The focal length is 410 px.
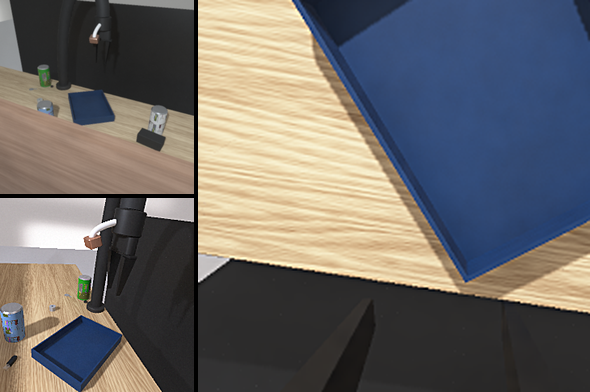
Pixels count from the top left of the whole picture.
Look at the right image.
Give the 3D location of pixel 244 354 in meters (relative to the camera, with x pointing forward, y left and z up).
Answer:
(0.762, 0.263, -0.288)

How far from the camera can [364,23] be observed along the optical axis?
0.33 meters

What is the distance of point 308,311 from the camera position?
0.92m

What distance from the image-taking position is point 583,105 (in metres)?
0.32

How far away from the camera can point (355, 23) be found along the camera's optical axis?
13.08 inches

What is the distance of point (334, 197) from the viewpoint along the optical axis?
1.225 ft

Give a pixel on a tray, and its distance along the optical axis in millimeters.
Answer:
[491,72], 323 millimeters

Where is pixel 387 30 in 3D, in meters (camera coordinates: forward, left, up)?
(0.329, 0.002, 0.124)

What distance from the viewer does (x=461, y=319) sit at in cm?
92.7

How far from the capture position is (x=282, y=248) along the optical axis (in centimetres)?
39.4

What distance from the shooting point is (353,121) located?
0.35m
